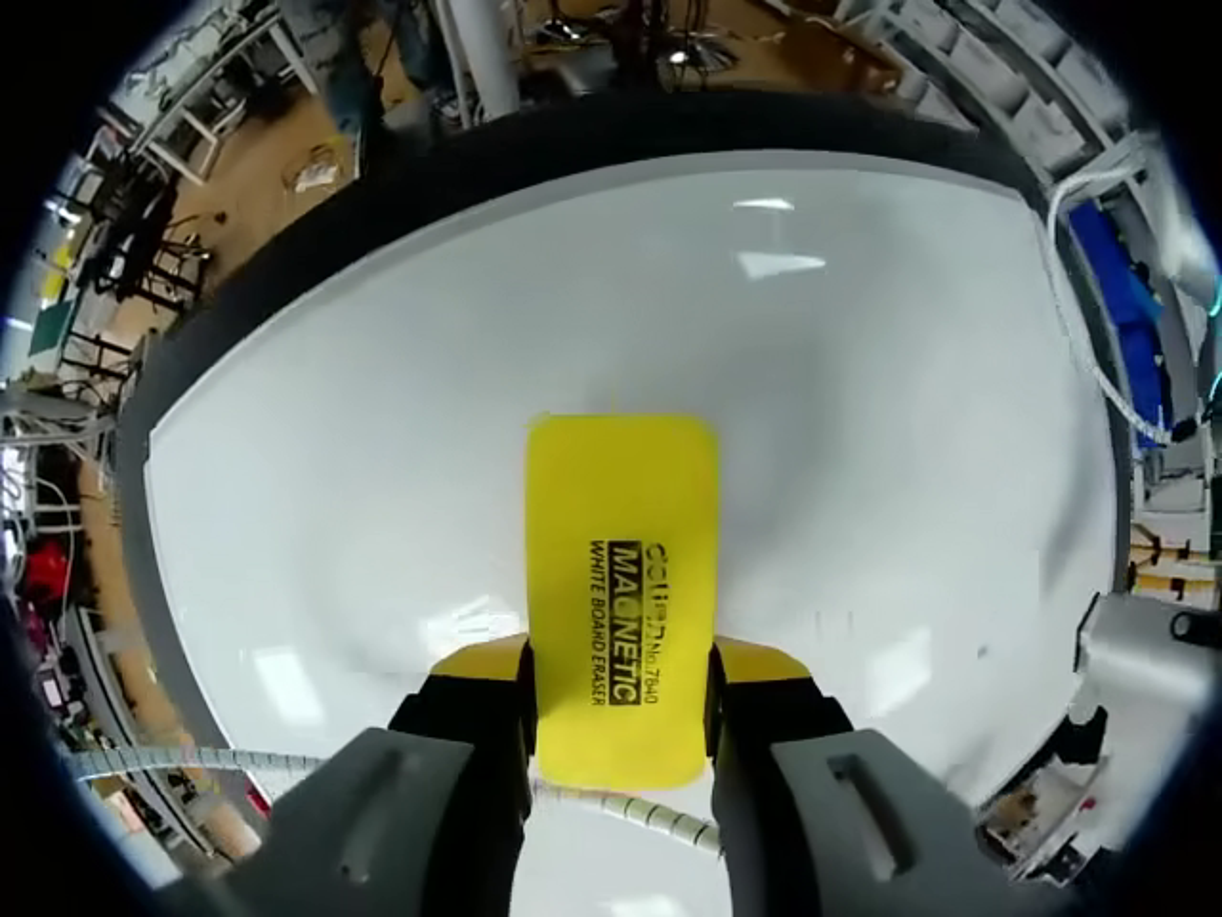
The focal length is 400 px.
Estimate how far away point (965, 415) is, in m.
0.16
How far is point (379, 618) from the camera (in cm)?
15.5
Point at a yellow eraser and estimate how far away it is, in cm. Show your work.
Position in the image: (621, 488)
Edges: (527, 602), (715, 602)
Apparent size = 715 - 527 = 188 px
Real size ≈ 4.4 cm
Depth = focal length × real size / apparent size = 400 × 4.4 / 188 = 9.4 cm
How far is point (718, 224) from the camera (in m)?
0.16
